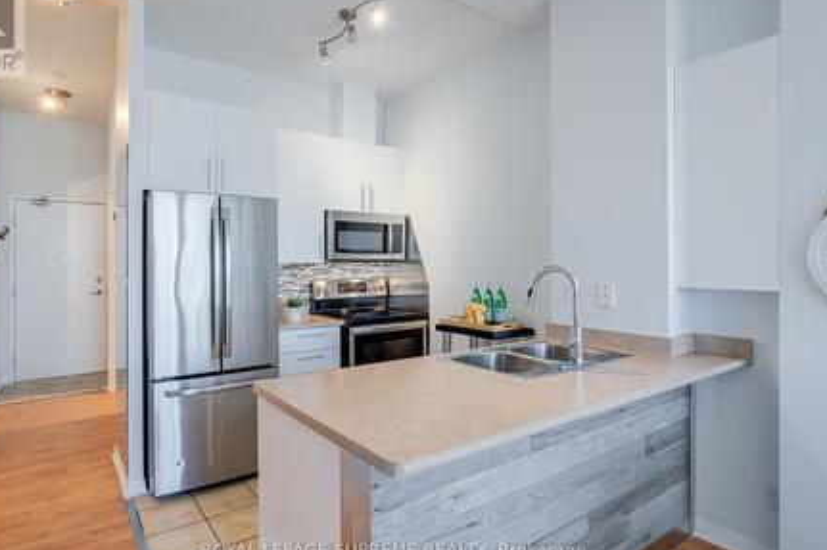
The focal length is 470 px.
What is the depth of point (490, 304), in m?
3.402
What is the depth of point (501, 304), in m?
3.332
